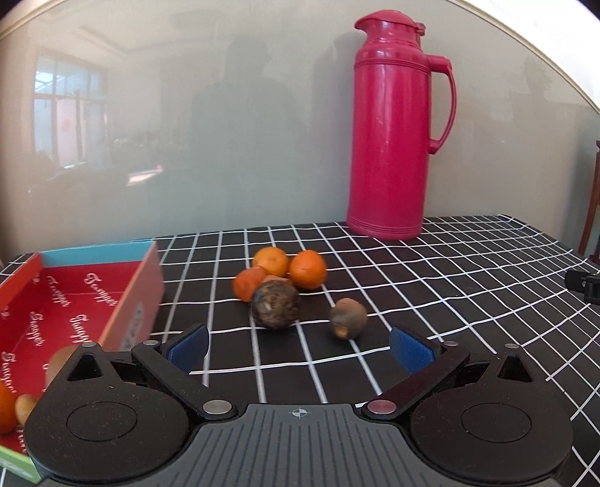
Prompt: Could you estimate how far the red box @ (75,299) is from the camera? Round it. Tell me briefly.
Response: That's 9 inches.

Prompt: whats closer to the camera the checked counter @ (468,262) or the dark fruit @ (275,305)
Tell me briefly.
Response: The dark fruit is nearer the lens.

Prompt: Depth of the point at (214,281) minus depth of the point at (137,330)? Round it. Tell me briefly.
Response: 5 inches more distance.

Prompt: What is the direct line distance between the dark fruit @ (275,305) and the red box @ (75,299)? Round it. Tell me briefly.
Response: Somewhere around 9 inches.

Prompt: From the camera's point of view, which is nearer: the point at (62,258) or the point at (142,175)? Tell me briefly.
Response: The point at (62,258), I think.

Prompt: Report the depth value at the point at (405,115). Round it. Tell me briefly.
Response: 14 inches or so.

